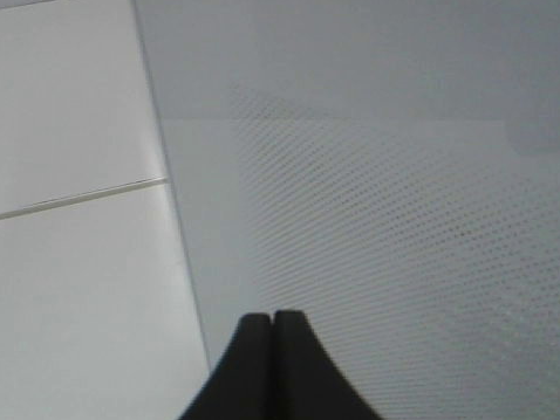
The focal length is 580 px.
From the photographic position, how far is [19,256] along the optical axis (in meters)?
0.476

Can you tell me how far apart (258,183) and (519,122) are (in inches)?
4.26

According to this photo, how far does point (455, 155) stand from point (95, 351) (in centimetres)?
30.8

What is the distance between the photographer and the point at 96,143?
2.015 ft

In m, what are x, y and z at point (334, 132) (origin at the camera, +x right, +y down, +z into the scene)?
(0.017, -0.024, 0.181)

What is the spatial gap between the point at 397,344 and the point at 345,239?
0.146 feet

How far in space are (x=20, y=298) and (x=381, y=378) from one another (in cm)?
31.2

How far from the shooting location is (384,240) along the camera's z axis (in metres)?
0.192

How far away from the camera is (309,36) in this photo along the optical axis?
16.8 centimetres

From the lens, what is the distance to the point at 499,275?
168 millimetres

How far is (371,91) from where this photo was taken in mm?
163

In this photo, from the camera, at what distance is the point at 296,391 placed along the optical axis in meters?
0.087

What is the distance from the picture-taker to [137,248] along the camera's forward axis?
471 millimetres

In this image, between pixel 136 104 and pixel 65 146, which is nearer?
pixel 65 146

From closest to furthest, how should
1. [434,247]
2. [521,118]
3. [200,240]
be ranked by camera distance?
[521,118] < [434,247] < [200,240]

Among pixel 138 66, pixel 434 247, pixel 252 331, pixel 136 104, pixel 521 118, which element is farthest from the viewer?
pixel 138 66

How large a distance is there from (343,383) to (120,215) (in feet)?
1.468

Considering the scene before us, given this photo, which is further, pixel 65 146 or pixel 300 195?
pixel 65 146

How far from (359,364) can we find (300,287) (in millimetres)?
39

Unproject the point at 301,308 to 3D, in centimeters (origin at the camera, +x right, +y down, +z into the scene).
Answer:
(0.9, 4.2, 24.4)

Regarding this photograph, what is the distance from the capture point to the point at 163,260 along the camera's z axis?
456 mm

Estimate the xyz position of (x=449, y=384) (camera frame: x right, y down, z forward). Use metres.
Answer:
(0.059, 0.061, 0.204)

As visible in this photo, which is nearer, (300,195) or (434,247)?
(434,247)
